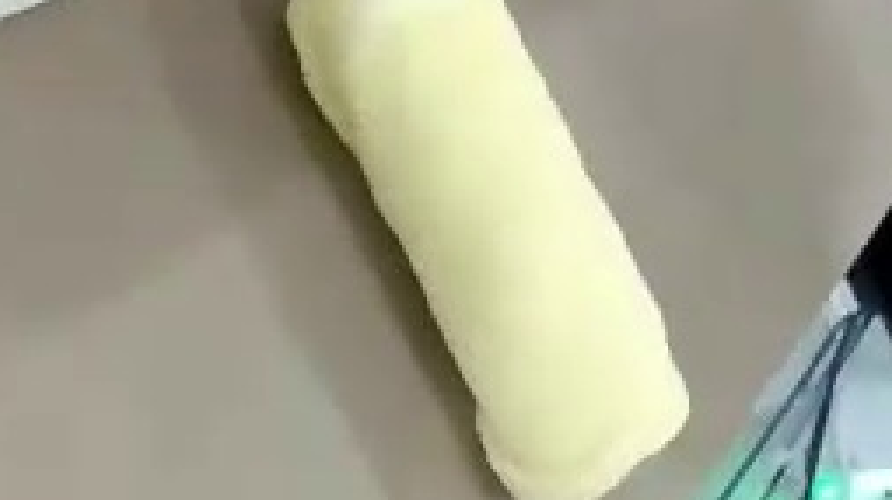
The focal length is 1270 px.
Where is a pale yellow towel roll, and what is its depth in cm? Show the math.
Position in the image: (418, 68)
Endpoints: (410, 257), (586, 171)
Size in pixels = √((586 − 410)² + (257 − 171)²) = 196 px
Real size ≈ 7.1 cm
Distance from the camera = focal length × real size / size in pixels = 1270 × 7.1 / 196 = 46.0 cm
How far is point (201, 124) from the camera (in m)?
0.438
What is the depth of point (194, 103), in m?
0.439
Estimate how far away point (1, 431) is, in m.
0.356
